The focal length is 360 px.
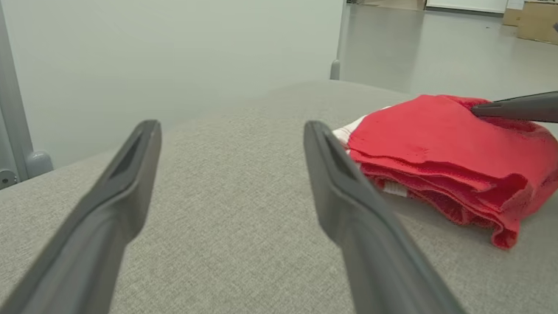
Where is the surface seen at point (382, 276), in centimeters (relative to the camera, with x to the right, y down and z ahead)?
(1.8, 2.1, 7.2)

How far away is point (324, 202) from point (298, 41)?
1038 mm

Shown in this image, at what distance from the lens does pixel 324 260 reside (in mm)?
255

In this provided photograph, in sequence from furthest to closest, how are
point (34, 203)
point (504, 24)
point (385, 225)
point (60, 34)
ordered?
point (504, 24) > point (60, 34) > point (34, 203) > point (385, 225)

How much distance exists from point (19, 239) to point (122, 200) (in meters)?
0.233

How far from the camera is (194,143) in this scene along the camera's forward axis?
1.282 feet

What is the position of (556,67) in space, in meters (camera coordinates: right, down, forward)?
(1.670, -0.550, 2.370)

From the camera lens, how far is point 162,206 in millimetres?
286

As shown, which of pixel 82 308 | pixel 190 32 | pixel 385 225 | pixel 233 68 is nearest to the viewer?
pixel 82 308

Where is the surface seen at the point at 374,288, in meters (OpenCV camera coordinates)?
(0.017, 0.024, 0.072)

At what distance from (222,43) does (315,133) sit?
0.793 m

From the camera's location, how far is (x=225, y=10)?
0.804 m

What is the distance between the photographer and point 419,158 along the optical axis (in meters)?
0.302

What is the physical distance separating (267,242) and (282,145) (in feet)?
0.497

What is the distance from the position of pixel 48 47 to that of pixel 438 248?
60.6 cm

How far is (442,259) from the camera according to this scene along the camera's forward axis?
273 mm

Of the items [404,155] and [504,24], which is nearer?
[404,155]

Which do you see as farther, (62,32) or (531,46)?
(531,46)

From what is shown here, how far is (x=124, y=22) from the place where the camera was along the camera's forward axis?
0.623m

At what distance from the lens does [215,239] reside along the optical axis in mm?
260

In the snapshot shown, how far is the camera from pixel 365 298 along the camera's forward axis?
2.95 inches

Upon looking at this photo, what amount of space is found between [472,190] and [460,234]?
0.123 feet

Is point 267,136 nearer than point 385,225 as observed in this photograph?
No
